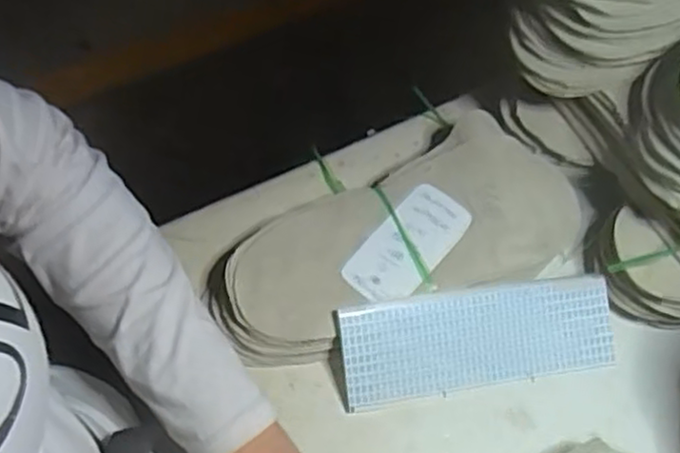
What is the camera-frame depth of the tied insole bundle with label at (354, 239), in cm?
52.1
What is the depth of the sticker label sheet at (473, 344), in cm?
50.5
